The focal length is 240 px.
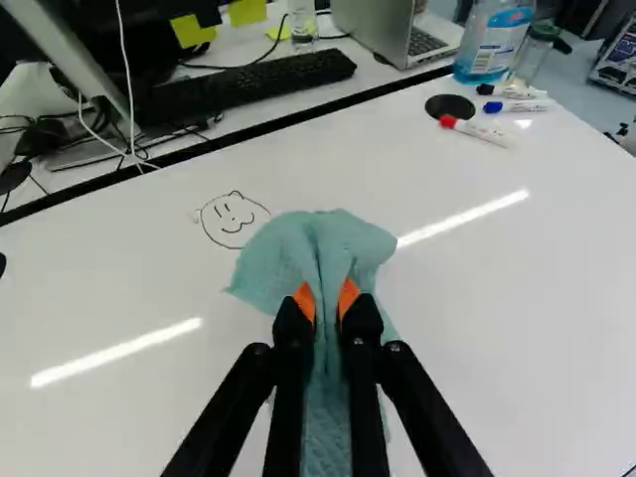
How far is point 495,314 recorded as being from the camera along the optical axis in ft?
0.87

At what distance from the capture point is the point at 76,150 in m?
0.42

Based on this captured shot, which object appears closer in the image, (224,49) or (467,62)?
(467,62)

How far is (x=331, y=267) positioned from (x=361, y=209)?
20.2cm

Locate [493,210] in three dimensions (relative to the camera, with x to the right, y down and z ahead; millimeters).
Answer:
(234, -52, 331)

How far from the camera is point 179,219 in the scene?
358 mm

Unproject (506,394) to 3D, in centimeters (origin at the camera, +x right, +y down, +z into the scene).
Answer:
(17.6, 14.4, 22.8)

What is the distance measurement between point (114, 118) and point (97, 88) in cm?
6.9

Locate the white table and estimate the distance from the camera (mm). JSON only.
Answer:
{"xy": [497, 297], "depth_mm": 273}

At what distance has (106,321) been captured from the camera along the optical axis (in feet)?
0.93

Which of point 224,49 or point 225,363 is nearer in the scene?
point 225,363

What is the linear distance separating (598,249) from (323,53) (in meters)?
0.61

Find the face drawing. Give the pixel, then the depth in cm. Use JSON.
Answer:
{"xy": [234, 221], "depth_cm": 35.2}

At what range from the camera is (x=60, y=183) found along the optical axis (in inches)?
15.42

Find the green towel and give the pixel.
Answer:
(342, 236)

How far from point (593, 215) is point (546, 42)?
1.001 feet

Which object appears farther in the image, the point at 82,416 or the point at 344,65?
the point at 344,65

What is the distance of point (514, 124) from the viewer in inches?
16.23

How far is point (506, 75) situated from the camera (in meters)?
0.47

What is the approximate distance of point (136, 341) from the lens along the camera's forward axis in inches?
10.66
